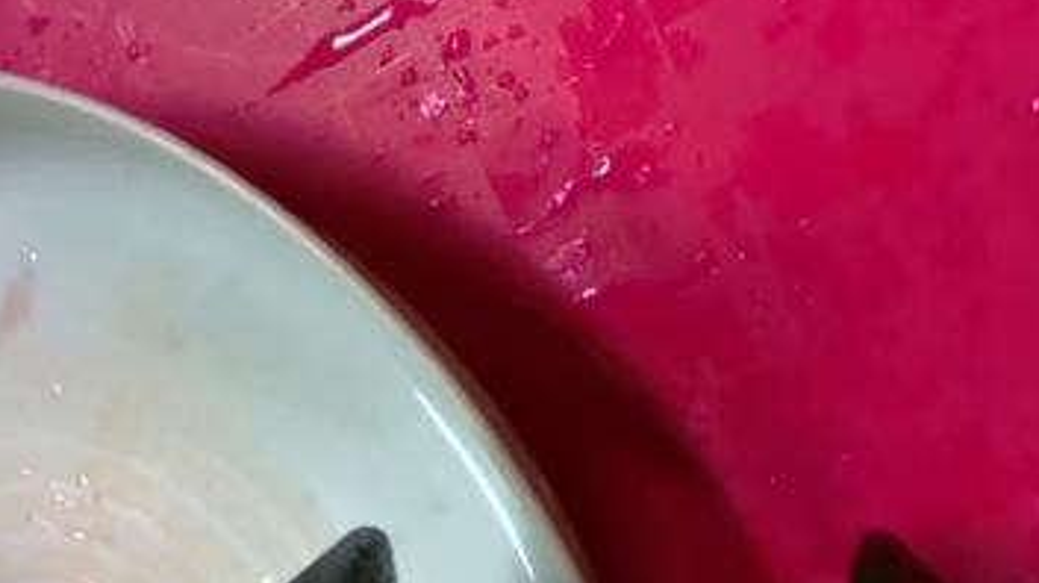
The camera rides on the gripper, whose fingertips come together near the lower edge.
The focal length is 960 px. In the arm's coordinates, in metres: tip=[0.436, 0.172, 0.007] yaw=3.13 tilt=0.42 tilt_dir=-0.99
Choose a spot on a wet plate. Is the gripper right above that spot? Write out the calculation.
Wet plate: at (63, 393)
Spot straight below the gripper: (647, 525)
Offset right in the picture ≈ -0.079 m
Offset up in the picture ≈ 0.009 m
Picture right, in the arm's axes = (cos(yaw), sin(yaw)) = (cos(3.13), sin(3.13)) = (-1.000, 0.012)
Picture up, in the arm's axes = (-sin(yaw), cos(yaw)) = (-0.012, -1.000)
Move = offset right × picture right + offset up × picture up = -0.079 × (-1.000, 0.012) + 0.009 × (-0.012, -1.000) = (0.079, -0.010) m
Target = tip + move = (0.436, 0.172) + (0.079, -0.010) = (0.515, 0.162) m
Length of the move = √(0.079² + (-0.010)²) = 0.080 m
Lined up (within 0.02 m)? 0.080 ≥ 0.02, so no
